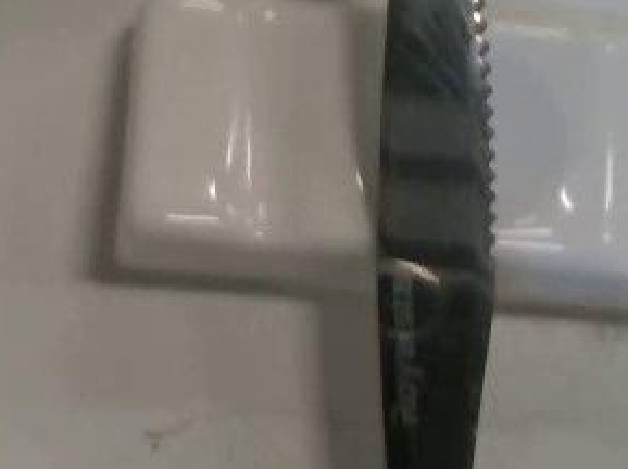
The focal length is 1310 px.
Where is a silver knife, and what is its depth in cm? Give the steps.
Pixel: (437, 133)
Opposite edges: (379, 233), (490, 233)
Span in the image = 490 - 379 = 111 px
Real span ≈ 1.5 cm
Depth = focal length * real span / span in the image = 1310 * 1.5 / 111 = 17.7 cm
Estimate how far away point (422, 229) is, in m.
0.18
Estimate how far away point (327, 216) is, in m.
0.20
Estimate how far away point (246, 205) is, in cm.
20.1
